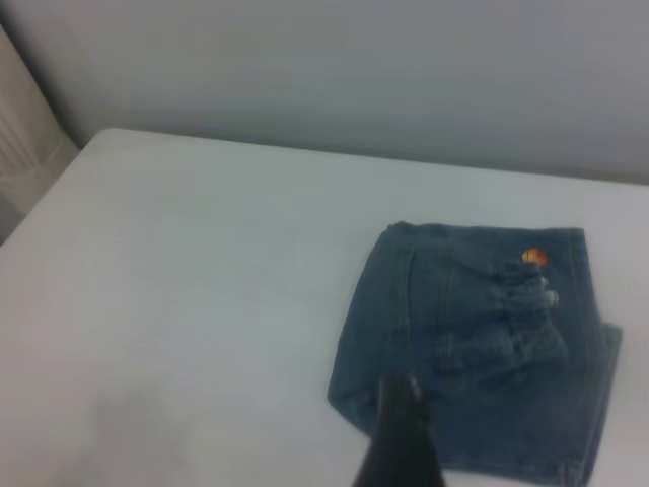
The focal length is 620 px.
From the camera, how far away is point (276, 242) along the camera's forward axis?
2.755 ft

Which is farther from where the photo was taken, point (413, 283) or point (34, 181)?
point (34, 181)

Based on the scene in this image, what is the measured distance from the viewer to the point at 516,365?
0.62 metres

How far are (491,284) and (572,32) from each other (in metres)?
0.30

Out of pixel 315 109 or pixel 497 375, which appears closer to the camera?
pixel 497 375

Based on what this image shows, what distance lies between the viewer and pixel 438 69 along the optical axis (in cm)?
81.4

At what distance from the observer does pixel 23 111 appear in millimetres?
1096

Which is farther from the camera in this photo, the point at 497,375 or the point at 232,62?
the point at 232,62

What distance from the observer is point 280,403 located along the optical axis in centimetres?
67.9

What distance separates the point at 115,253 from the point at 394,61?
47.7cm

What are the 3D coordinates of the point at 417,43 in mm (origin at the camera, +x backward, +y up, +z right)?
(-794, 264, 126)

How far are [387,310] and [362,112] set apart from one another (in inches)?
14.03

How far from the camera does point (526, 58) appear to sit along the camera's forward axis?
75.2 cm

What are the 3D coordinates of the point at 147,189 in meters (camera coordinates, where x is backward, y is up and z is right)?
(-0.976, 0.095, -0.270)

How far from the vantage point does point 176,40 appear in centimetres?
93.9

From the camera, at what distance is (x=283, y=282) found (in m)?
0.79

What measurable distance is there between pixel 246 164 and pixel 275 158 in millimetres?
46

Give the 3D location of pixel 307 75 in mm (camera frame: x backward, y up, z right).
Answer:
(-908, 255, -17)

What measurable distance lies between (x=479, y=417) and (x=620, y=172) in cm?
42.8

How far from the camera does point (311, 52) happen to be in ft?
2.85

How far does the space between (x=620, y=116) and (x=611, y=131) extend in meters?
0.03
